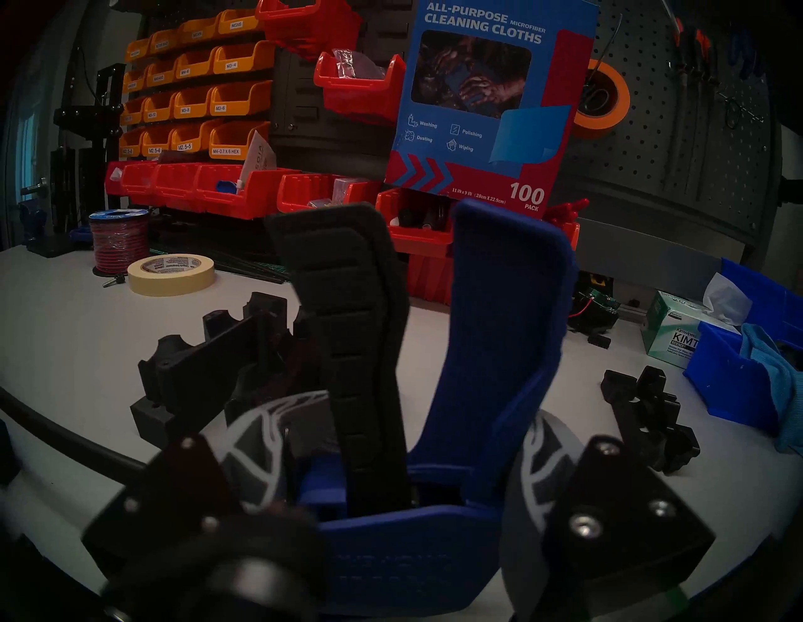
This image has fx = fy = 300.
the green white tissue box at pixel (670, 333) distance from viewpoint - 36.8 cm.
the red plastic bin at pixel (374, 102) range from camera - 36.5 cm.
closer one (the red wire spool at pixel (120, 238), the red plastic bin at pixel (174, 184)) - The red wire spool.
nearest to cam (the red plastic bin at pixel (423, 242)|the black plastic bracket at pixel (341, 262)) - The black plastic bracket.
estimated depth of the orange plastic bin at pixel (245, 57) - 43.8 cm.
